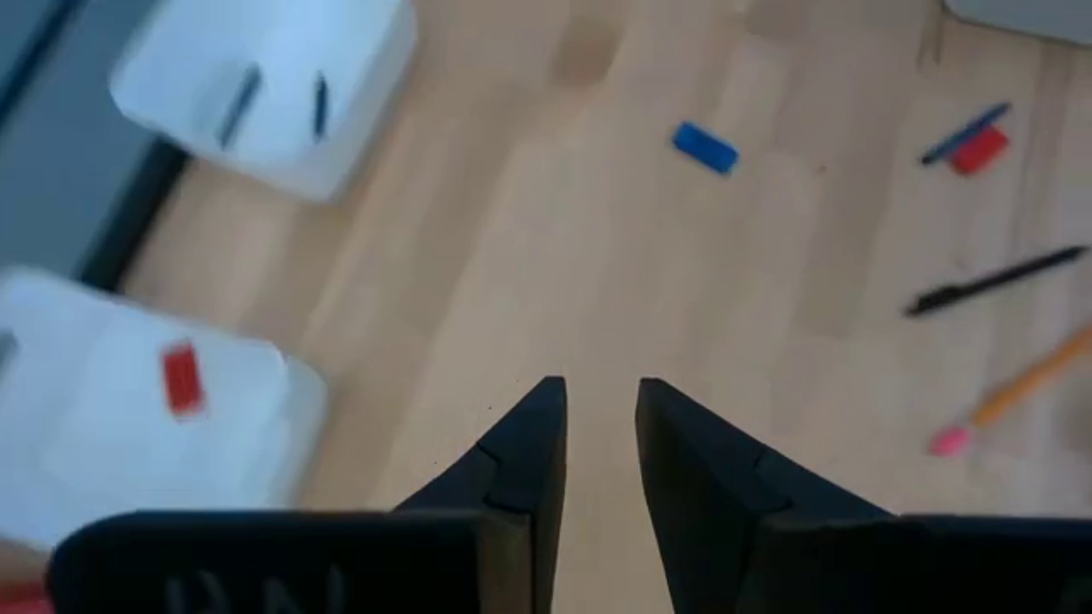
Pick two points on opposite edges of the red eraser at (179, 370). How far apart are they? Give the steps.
Physical span: about 5.1 cm
Edges: (176, 344), (186, 415)
Span in the image = sqrt((186 - 176)^2 + (415 - 344)^2) = 72 px
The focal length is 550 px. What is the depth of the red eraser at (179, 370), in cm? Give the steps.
Distance from the camera = focal length * physical span / span in the image = 550 * 5.1 / 72 = 39.0 cm
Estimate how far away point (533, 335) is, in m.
0.401
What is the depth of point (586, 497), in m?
0.374
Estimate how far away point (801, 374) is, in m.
0.391
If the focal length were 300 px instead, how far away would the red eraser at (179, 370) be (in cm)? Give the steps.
Distance from the camera = focal length * physical span / span in the image = 300 * 5.1 / 72 = 21.2 cm
